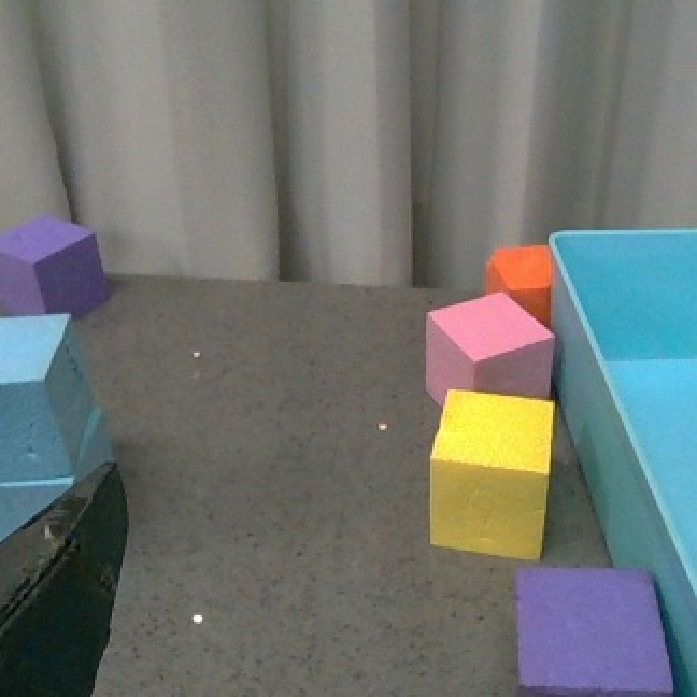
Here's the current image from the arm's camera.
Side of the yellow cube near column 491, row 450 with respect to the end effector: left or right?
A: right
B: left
A
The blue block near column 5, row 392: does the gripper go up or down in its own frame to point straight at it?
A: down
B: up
A
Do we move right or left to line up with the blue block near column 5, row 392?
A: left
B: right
A
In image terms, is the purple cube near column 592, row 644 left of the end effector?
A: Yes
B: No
B
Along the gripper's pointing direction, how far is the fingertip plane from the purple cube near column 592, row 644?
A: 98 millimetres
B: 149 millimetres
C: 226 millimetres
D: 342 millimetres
B
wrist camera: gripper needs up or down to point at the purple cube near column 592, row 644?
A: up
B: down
B
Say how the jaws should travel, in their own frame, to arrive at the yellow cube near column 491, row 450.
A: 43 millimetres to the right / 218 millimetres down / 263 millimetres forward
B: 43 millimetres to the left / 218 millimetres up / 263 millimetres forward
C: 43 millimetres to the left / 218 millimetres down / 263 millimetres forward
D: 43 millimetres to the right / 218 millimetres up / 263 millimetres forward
A
